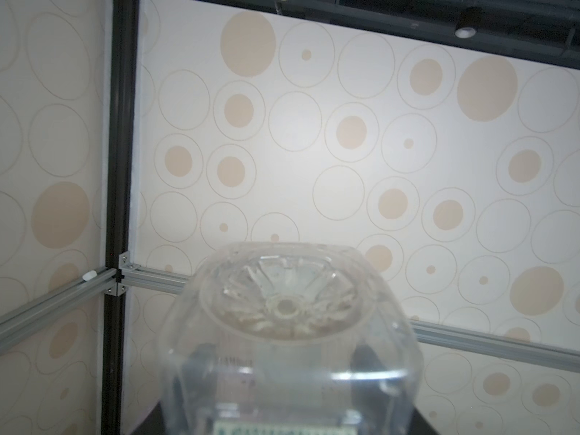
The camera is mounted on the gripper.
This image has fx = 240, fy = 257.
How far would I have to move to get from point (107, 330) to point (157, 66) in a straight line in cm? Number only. 53.4
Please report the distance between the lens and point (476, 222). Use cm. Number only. 49.6
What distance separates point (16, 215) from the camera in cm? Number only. 32.4
